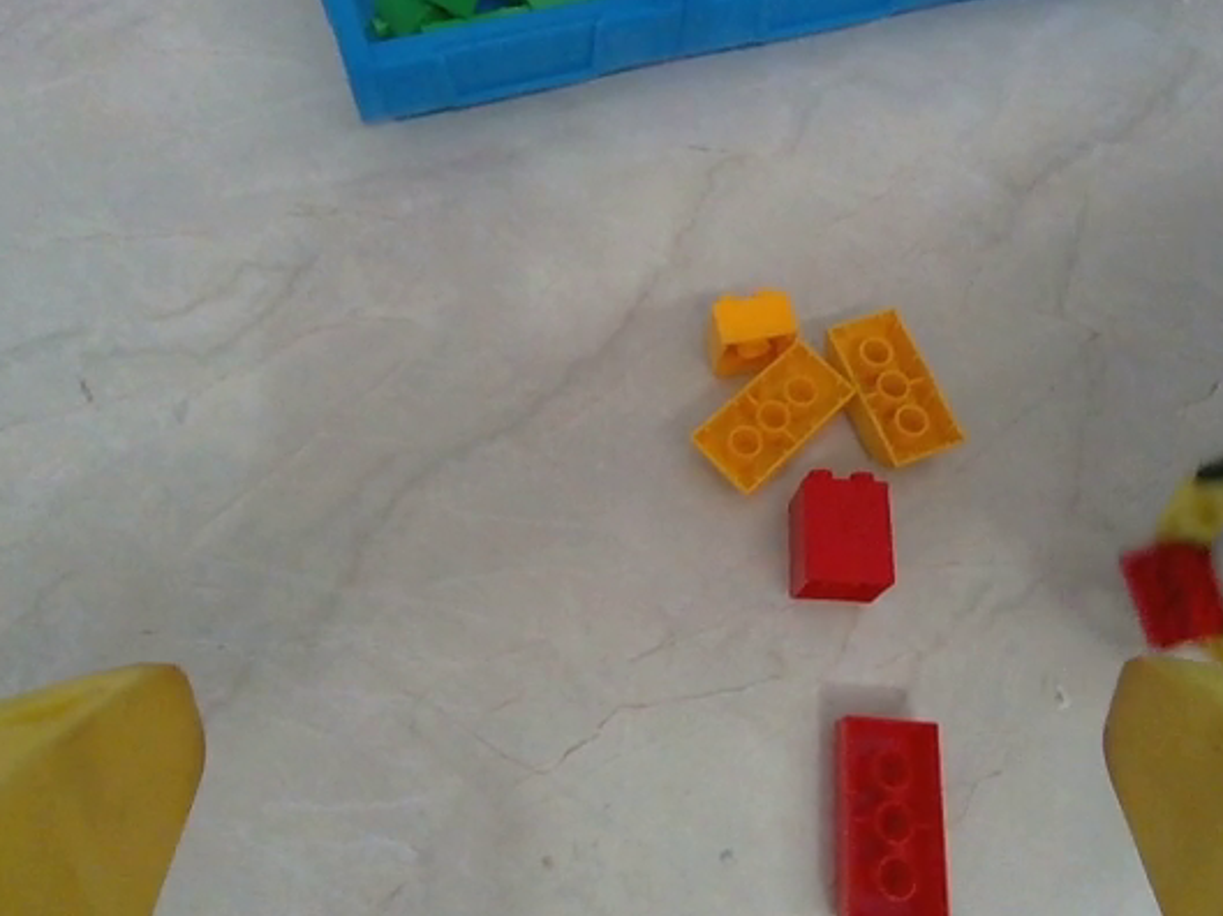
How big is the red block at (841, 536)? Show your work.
Physical size ≈ 4.4 cm
Edge pixels: (841, 477), (841, 600)
Size in pixels = 600 − 477 = 123 px
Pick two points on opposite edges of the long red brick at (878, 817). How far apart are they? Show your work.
Physical size ≈ 3.7 cm
Edge pixels: (830, 819), (943, 816)
Size in pixels = √((943 − 830)² + (819 − 816)²) = 113 px
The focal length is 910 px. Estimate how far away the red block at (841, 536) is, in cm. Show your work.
Depth = focal length × physical size ÷ size in pixels = 910 × 4.4 ÷ 123 = 32.6 cm
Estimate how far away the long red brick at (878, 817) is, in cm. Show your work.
Depth = focal length × physical size ÷ size in pixels = 910 × 3.7 ÷ 113 = 29.8 cm
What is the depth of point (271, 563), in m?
0.345
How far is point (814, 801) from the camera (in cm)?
31.5
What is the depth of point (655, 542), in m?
0.354
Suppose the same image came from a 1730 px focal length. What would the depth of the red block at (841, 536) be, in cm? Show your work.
Depth = focal length × physical size ÷ size in pixels = 1730 × 4.4 ÷ 123 = 61.9 cm
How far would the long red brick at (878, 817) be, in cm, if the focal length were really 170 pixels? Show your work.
Depth = focal length × physical size ÷ size in pixels = 170 × 3.7 ÷ 113 = 5.6 cm
